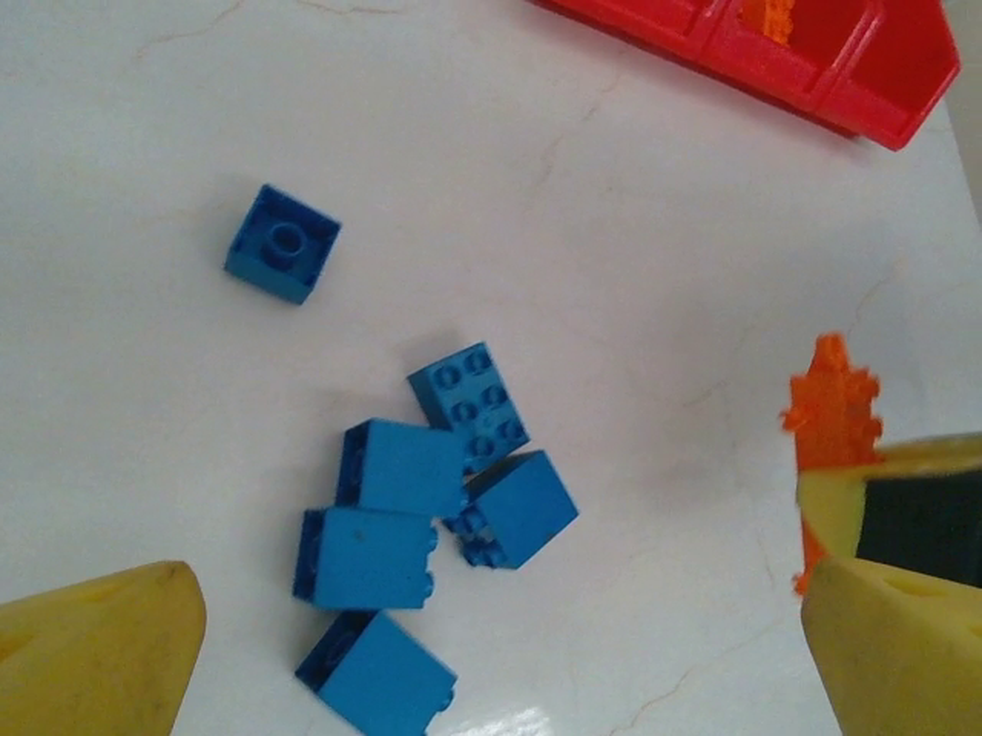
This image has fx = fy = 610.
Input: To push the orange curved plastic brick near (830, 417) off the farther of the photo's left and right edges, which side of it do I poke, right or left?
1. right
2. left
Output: 1. right
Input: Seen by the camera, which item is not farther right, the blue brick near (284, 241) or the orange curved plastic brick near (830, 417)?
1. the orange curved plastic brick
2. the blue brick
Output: 2. the blue brick
